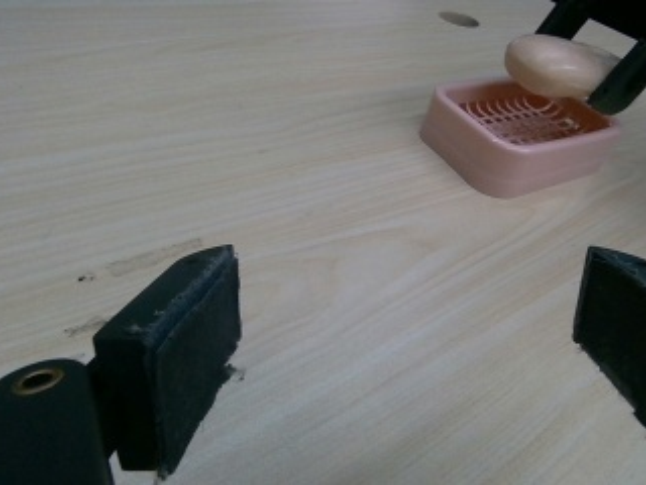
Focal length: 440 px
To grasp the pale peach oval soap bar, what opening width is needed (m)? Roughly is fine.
About 0.03 m
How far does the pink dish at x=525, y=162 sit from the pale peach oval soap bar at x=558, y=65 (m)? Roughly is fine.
About 0.06 m
